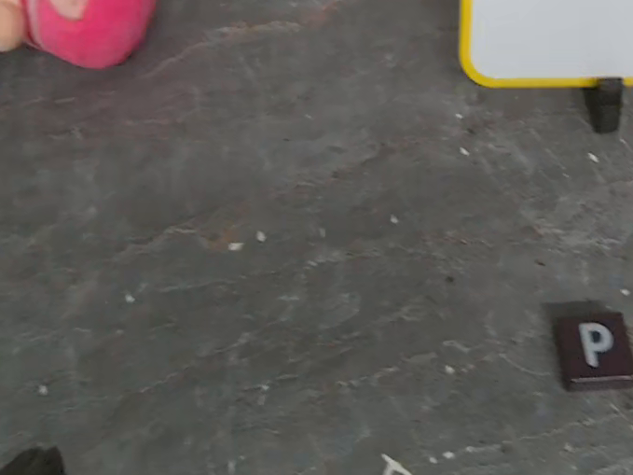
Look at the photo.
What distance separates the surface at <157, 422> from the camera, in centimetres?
Depth: 31.1 cm.

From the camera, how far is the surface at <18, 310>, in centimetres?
It's roughly 34.7 cm from the lens.

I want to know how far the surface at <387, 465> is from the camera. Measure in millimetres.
Maybe 289 mm.

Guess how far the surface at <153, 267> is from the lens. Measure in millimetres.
I'd say 347 mm.

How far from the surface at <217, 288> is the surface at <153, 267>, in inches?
They're about 1.5 in apart.

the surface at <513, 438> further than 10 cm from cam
Yes

